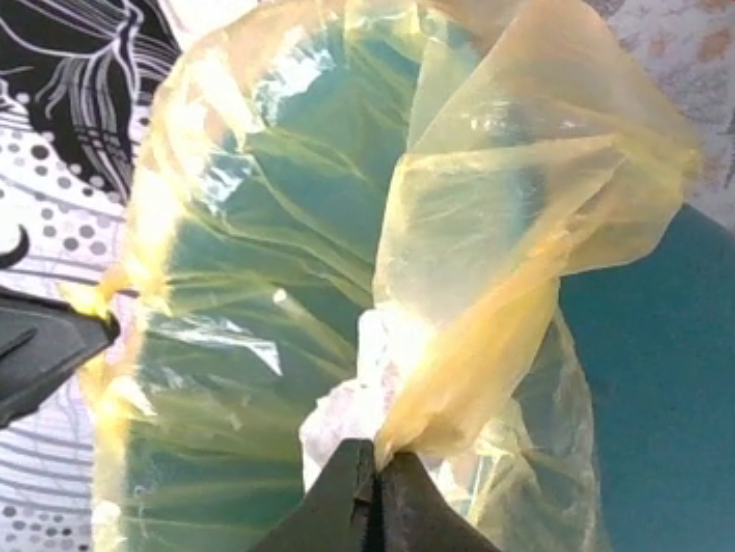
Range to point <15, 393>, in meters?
0.354m.
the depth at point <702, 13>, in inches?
20.5in.
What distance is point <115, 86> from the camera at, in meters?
0.845m.
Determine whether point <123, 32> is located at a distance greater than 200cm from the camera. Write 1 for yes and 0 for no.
0
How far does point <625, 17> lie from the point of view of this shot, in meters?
0.573m.
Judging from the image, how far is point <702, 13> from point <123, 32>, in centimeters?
56.6cm.
